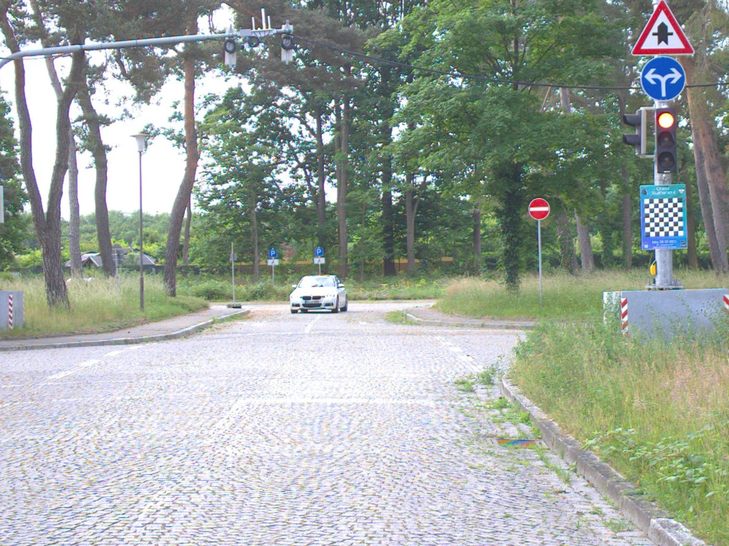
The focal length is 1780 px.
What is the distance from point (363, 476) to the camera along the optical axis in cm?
1304

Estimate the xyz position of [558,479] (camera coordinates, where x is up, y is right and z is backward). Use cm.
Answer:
(-157, 149, -1365)

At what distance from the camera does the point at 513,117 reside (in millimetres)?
50512

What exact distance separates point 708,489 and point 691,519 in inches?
14.4

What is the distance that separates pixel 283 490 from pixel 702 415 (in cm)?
296

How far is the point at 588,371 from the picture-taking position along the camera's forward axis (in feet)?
63.8

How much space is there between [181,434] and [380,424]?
2.15 m

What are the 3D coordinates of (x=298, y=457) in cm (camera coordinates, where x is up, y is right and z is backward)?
(-146, -52, -1413)

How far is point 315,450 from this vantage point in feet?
48.2

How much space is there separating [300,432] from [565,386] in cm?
384

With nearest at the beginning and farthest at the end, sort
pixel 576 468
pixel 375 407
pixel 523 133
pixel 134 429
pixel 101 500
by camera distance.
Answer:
pixel 101 500
pixel 576 468
pixel 134 429
pixel 375 407
pixel 523 133

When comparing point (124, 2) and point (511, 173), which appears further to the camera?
point (511, 173)

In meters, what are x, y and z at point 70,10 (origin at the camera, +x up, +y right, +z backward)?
(6.24, -7.03, -42.80)

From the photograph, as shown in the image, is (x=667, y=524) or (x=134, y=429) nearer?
(x=667, y=524)

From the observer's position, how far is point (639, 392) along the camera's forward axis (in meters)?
15.7

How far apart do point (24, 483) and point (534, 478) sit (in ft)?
12.5

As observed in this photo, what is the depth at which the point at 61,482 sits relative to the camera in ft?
41.8

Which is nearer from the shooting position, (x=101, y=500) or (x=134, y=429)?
(x=101, y=500)

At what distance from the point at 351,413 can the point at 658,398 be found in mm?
4454

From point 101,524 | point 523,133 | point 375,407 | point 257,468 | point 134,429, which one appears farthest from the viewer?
point 523,133

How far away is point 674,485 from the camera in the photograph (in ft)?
36.3

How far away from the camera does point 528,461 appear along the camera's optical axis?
48.8ft

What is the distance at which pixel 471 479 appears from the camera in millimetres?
13173
